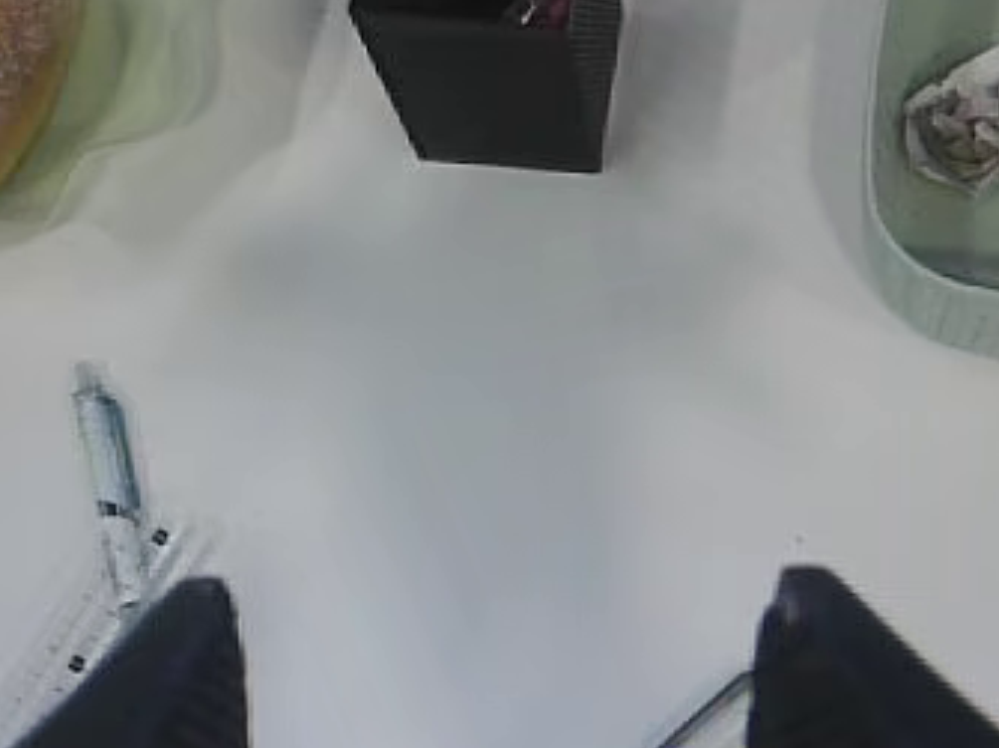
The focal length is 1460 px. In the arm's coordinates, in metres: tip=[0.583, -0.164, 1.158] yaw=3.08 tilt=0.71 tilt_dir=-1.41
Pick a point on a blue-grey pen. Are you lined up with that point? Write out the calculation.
Blue-grey pen: at (708, 737)
Spot straight below the gripper: (680, 673)
Gap right in the picture ≈ 0.009 m
Gap up in the picture ≈ -0.019 m
Picture right, in the arm's axes = (cos(yaw), sin(yaw)) = (cos(3.08), sin(3.08)) = (-0.998, 0.062)
Picture up, in the arm's axes = (-sin(yaw), cos(yaw)) = (-0.062, -0.998)
Move = gap right · picture right + gap up · picture up = 0.009 · (-0.998, 0.062) + (-0.019) · (-0.062, -0.998) = (-0.008, 0.020) m
New position = tip + move = (0.583, -0.164) + (-0.008, 0.020) = (0.575, -0.144) m
Distance to move = √((-0.008)² + 0.020²) = 0.022 m
Lined up (within 0.02 m)? 0.022 ≥ 0.02, so no
